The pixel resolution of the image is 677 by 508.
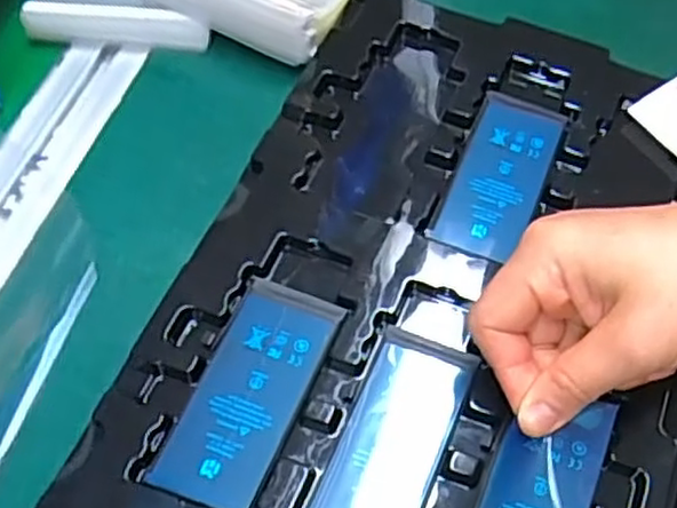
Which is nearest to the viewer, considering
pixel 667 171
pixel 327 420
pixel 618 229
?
pixel 618 229

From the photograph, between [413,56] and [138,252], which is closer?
[138,252]

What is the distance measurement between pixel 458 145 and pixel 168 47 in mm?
167

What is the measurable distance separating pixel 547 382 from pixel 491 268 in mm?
84

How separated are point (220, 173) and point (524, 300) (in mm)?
181

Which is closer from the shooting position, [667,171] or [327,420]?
[327,420]

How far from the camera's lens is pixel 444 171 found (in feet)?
1.267

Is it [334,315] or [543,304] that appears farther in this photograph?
[334,315]

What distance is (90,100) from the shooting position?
0.439 m

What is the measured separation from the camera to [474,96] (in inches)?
15.87

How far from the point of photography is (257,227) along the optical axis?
360mm

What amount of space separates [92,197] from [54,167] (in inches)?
1.53

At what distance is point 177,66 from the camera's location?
1.443 ft

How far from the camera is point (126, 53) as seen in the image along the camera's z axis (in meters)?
0.452

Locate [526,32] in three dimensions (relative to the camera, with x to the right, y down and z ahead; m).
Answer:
(0.105, -0.121, 0.430)

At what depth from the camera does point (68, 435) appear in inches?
12.72

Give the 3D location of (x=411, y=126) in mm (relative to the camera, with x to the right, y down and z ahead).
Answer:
(38, -63, 399)

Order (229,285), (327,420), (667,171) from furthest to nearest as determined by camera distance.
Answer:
(667,171) → (229,285) → (327,420)

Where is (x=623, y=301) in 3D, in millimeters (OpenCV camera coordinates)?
(101, 16, 260)

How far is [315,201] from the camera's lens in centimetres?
36.8

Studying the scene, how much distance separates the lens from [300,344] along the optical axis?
0.332 m

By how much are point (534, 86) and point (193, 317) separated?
221 mm

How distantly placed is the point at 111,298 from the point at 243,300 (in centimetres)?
6.2
